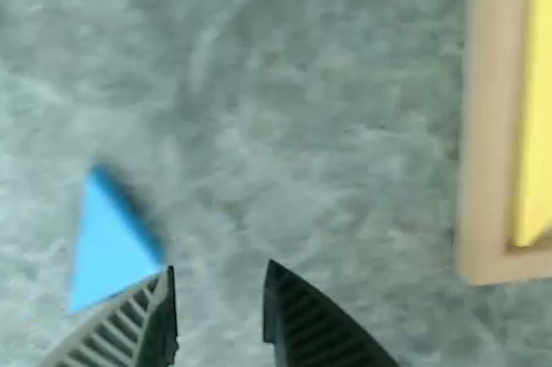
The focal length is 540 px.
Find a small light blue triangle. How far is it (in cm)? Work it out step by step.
Position in the image: (108, 244)
Opposite edges: (77, 236), (164, 247)
Size in pixels = √((164 − 77)² + (247 − 236)²) = 88 px
Actual size ≈ 2.5 cm
Distance = focal length × actual size / size in pixels = 540 × 2.5 / 88 = 15.3 cm
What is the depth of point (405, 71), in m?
0.137
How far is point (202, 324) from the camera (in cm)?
17.6
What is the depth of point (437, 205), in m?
0.155
